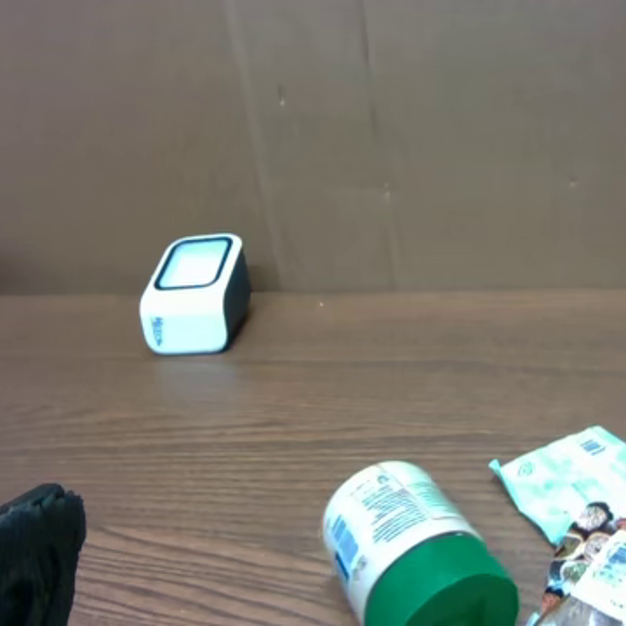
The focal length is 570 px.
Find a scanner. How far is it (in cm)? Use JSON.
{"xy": [195, 291], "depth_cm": 55.8}
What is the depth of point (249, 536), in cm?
34.2
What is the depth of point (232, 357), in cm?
55.6
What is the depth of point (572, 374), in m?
0.457
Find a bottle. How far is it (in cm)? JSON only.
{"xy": [416, 548], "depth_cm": 23.2}
